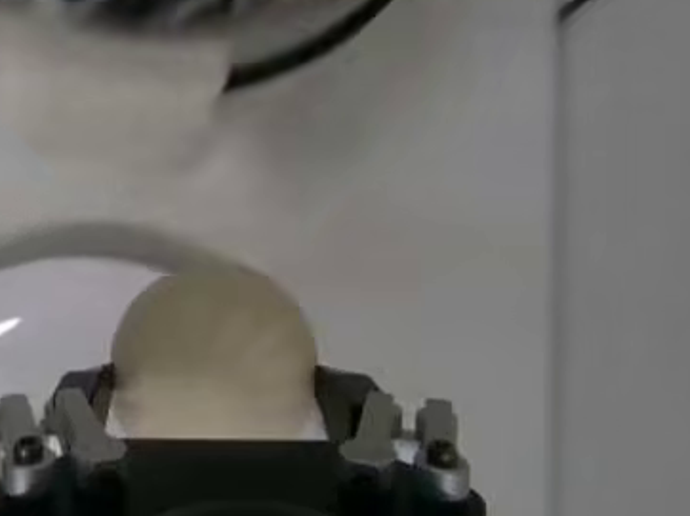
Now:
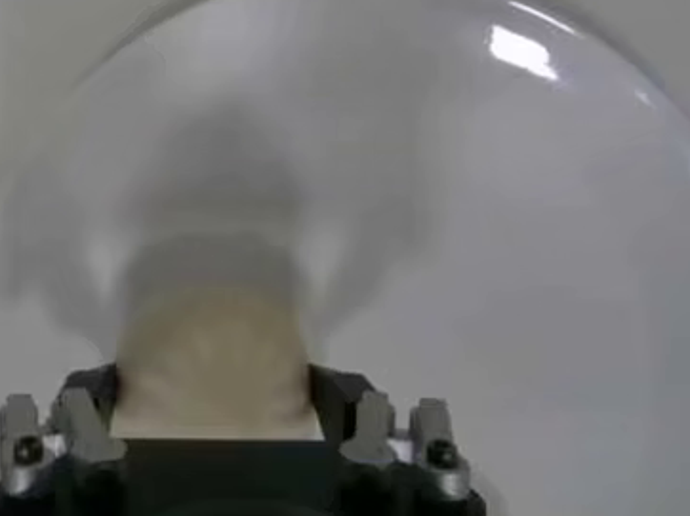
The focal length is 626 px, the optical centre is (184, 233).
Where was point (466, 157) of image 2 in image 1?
hidden
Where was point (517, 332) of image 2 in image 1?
hidden
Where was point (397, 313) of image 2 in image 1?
hidden
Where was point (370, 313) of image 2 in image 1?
hidden
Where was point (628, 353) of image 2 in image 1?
hidden
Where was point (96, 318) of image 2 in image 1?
out of view
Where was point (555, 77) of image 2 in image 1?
hidden
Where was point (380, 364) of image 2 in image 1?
hidden
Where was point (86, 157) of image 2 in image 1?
out of view
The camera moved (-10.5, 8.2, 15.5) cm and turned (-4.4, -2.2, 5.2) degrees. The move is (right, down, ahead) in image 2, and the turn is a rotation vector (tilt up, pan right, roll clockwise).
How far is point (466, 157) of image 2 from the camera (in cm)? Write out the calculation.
In image 1: hidden, so can't triangulate
Estimated depth ≈ 24.9 cm
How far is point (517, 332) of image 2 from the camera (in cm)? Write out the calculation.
In image 1: hidden, so can't triangulate
Estimated depth ≈ 25.4 cm
